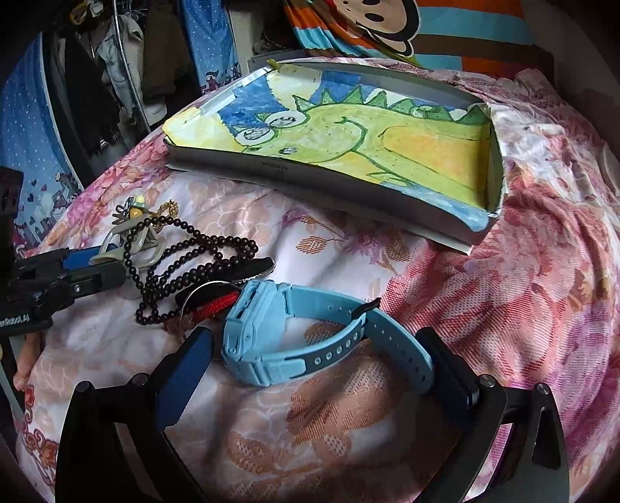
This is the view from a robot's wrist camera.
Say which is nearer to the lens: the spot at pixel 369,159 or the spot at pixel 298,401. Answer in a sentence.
Measured from the camera, the closer of the spot at pixel 369,159 and the spot at pixel 298,401 is the spot at pixel 298,401.
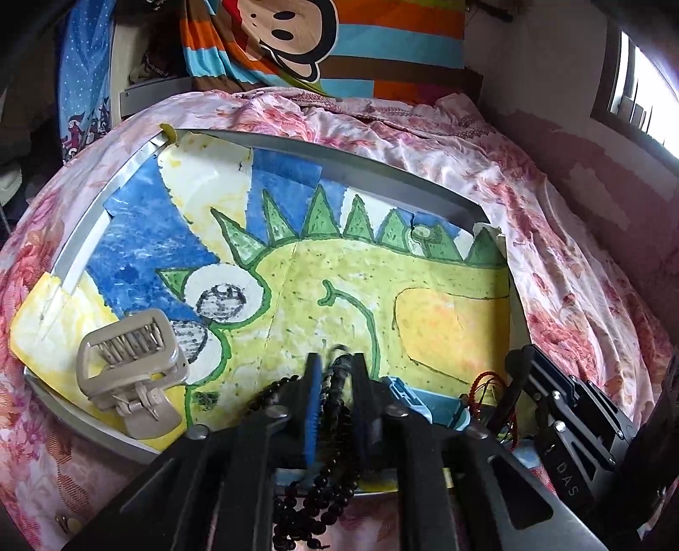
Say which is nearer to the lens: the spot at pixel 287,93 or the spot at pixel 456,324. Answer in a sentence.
Measured from the camera, the closer of the spot at pixel 287,93 and the spot at pixel 456,324 is the spot at pixel 456,324.
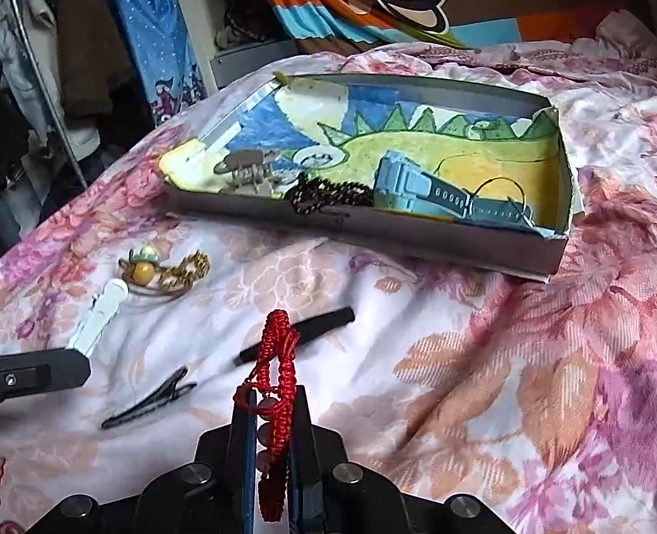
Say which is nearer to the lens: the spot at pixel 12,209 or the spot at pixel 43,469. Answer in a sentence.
Measured from the camera, the closer of the spot at pixel 12,209 and the spot at pixel 43,469 is the spot at pixel 43,469.
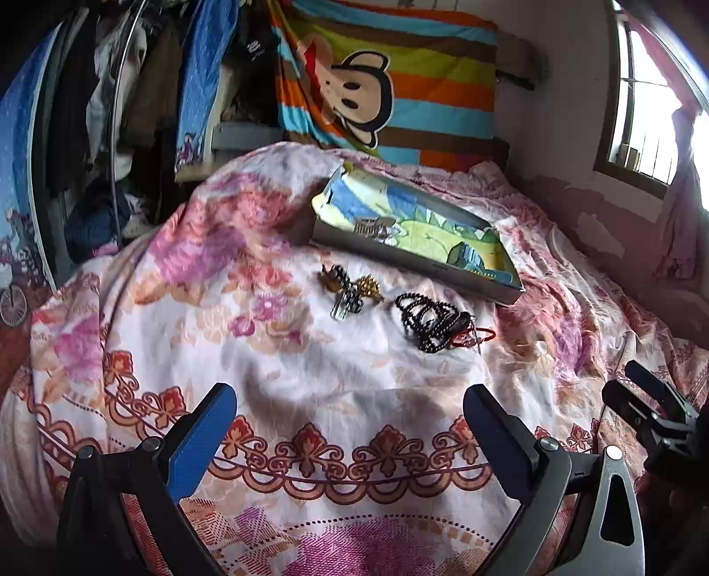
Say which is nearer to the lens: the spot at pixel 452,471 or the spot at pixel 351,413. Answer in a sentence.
Measured from the camera, the closer of the spot at pixel 452,471 and the spot at pixel 351,413 is the spot at pixel 452,471.
